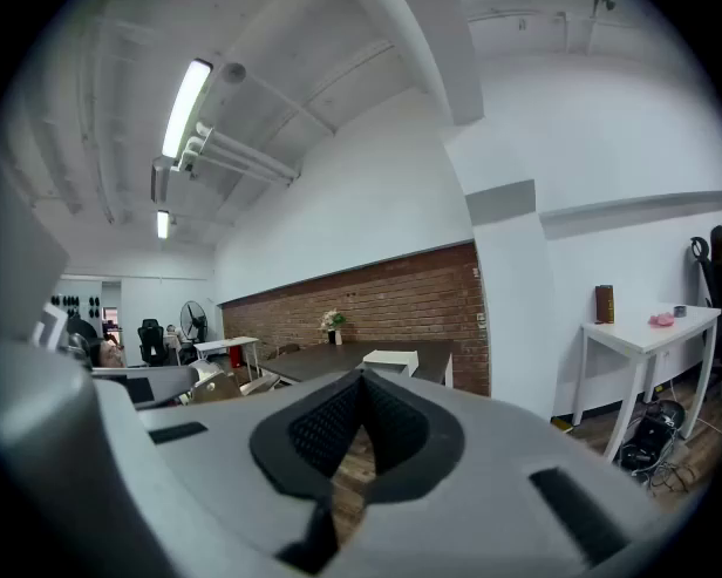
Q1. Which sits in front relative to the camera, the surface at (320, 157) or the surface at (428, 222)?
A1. The surface at (428, 222).

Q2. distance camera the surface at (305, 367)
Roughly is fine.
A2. About 3 feet.

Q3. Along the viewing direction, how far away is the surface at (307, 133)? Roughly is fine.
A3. About 5 feet.

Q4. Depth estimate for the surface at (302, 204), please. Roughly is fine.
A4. About 6 feet.

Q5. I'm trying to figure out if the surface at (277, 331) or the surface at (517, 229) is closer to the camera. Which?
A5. The surface at (517, 229).

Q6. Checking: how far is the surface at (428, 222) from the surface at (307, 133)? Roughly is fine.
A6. About 6 feet.

